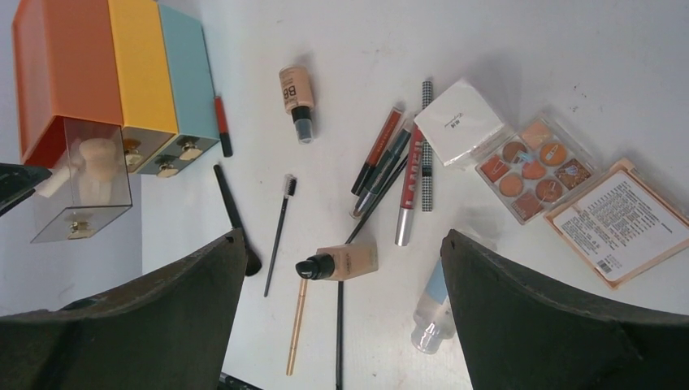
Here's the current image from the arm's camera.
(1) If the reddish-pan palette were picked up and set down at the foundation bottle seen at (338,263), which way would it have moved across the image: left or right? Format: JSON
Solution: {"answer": "left"}
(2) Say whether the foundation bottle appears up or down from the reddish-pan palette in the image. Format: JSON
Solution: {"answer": "down"}
